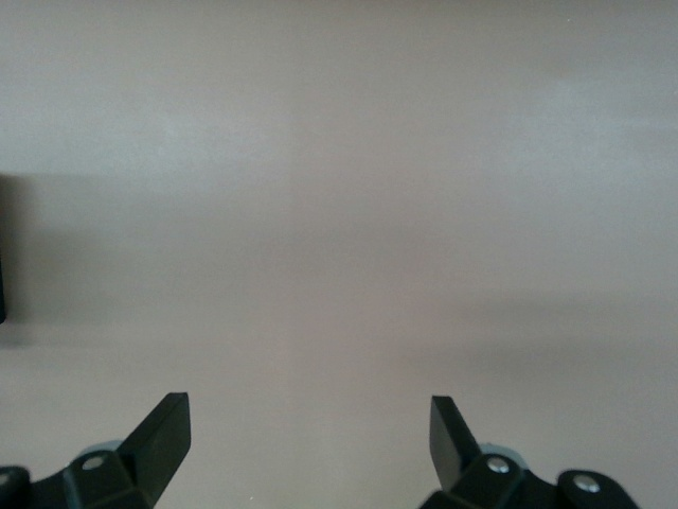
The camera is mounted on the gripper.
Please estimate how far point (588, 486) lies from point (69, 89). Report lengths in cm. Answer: 68.4
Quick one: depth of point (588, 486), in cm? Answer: 9.4
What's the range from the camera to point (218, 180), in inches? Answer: 22.1
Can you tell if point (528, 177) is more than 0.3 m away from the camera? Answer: Yes
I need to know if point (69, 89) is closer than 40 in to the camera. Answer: Yes
